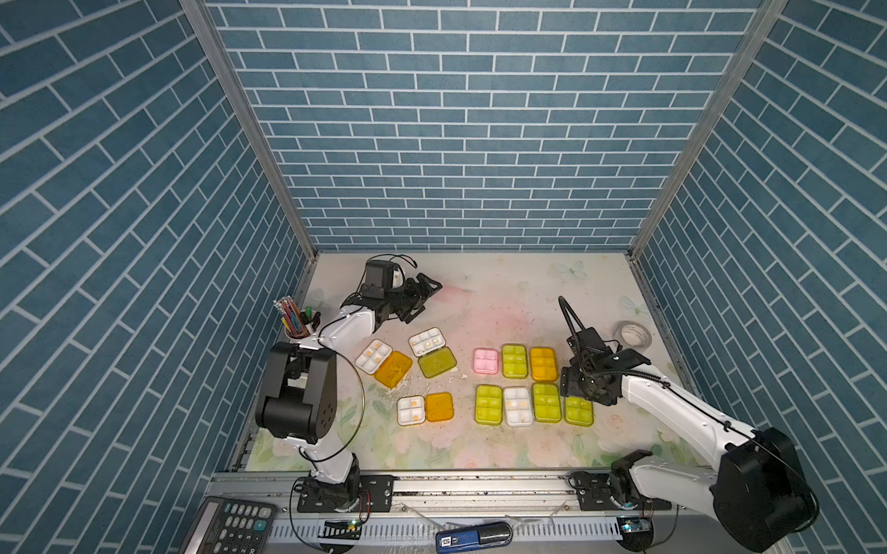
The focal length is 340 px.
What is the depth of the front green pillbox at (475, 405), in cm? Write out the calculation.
Opposite edges: (475, 387), (475, 423)
Real size: about 8.9 cm
Apparent size = 423 - 387 = 36 px
Distance from the camera = focal length * real size / apparent size = 340 * 8.9 / 36 = 84.1 cm
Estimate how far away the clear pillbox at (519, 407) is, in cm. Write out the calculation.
Opposite edges: (519, 386), (519, 428)
Real size: about 10.5 cm
Apparent size = 428 - 386 = 42 px
Distance from the camera = focal length * real size / apparent size = 340 * 10.5 / 42 = 85.0 cm
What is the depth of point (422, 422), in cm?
84.8
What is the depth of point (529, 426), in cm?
85.1
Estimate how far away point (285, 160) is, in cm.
99.5
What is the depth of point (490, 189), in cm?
107.0
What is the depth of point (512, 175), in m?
1.030
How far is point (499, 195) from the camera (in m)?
1.083
